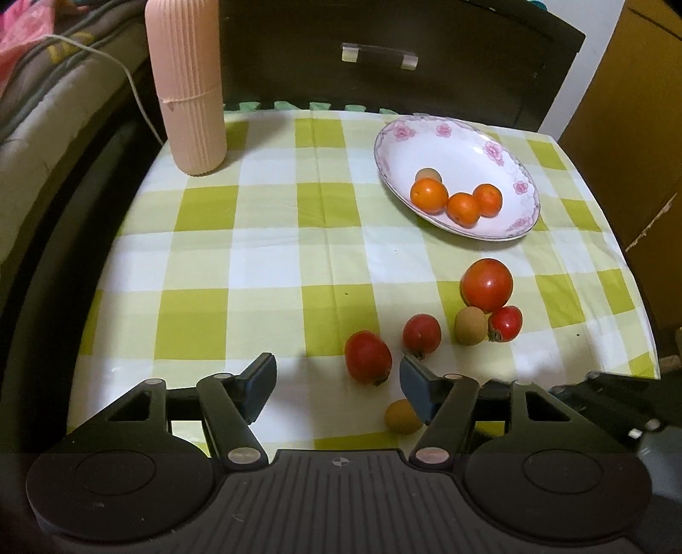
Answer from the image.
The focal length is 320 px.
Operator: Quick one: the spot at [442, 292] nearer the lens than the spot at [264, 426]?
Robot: No
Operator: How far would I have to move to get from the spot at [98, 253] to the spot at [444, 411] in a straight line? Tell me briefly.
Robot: 30 centimeters or so.
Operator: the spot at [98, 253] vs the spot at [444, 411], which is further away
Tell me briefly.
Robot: That's the spot at [98, 253].
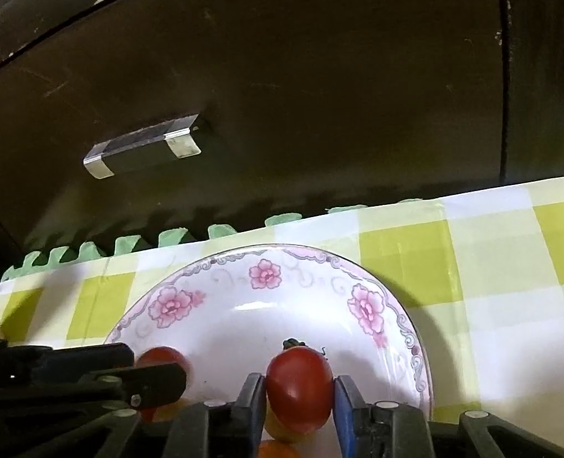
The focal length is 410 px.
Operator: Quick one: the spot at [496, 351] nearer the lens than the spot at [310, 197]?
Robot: Yes
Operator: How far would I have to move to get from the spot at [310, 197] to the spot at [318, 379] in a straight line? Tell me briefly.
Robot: 17 centimeters or so.
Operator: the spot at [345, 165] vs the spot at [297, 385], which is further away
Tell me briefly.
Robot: That's the spot at [345, 165].
